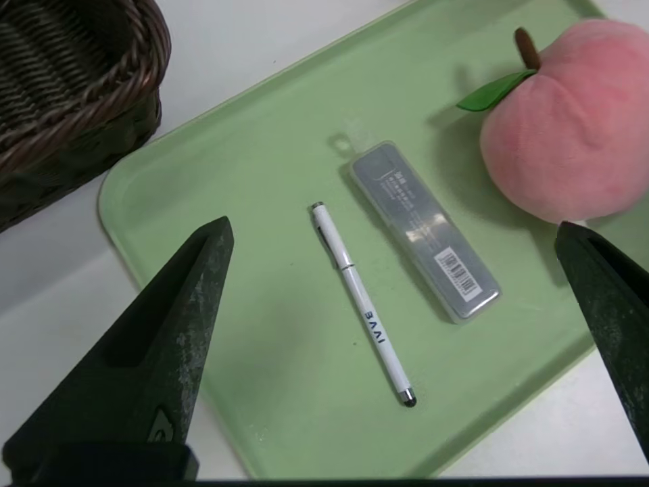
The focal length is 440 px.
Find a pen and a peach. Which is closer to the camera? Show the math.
Pen: pixel (362, 305), depth ≈ 27.0 cm
Peach: pixel (579, 121), depth ≈ 22.5 cm
Compare the depths: 22.5 < 27.0
Closer: peach
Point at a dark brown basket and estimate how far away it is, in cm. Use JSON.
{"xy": [30, 101], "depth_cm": 29.2}
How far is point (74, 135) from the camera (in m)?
0.196
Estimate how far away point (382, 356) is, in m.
0.265
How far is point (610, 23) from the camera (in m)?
0.251
